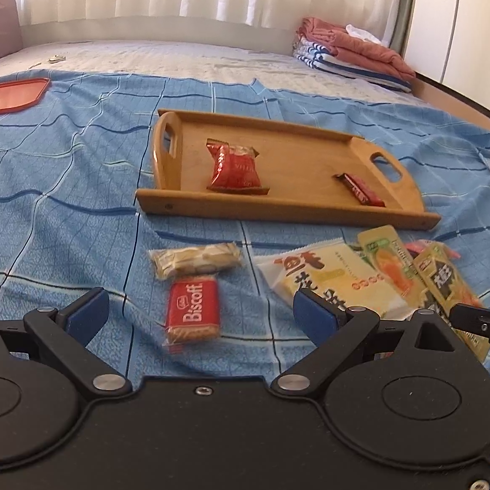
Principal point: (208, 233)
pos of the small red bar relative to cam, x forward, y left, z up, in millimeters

355, -195, 31

